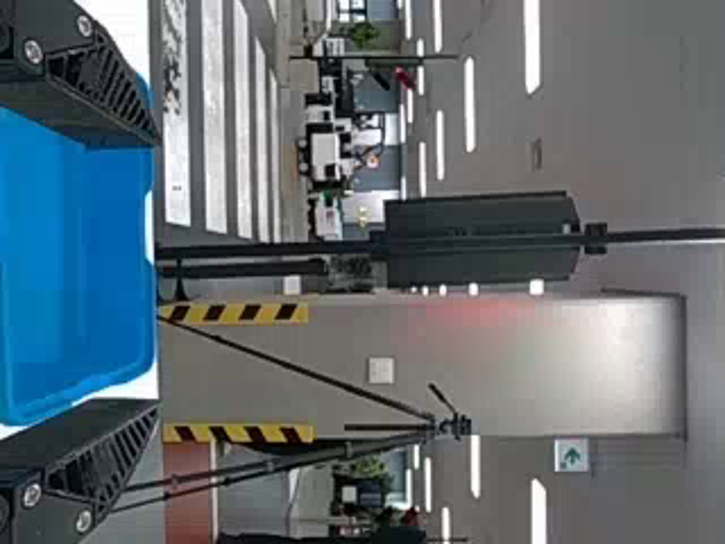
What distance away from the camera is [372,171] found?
27.536ft

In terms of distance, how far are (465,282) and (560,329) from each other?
2.980ft

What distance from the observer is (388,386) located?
2578 mm

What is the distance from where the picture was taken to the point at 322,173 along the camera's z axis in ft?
25.97

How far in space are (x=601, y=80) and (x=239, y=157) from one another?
291.5cm

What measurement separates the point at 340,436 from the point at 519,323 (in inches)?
43.21

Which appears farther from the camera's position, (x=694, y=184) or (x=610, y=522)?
(x=610, y=522)

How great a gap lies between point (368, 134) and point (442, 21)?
6.882 feet

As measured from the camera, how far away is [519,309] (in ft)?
8.45

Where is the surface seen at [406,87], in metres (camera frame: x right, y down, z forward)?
(0.712, -3.038, 8.107)

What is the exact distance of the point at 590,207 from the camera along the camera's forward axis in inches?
142.28

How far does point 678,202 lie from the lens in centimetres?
265.0

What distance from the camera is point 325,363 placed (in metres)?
2.58

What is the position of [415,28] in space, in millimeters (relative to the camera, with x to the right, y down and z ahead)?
(887, -4125, 8328)

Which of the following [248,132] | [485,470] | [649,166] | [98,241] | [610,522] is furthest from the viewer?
[485,470]

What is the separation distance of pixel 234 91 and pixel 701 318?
377.2 cm

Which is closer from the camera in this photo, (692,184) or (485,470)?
(692,184)

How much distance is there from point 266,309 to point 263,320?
61 mm

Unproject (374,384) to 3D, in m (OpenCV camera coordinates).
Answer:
(0.060, 0.584, 2.574)

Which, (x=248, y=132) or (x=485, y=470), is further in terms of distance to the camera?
(x=485, y=470)

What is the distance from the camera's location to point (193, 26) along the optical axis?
3138 millimetres

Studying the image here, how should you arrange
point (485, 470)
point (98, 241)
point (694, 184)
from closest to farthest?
1. point (98, 241)
2. point (694, 184)
3. point (485, 470)

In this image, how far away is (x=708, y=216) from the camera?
242.6 centimetres
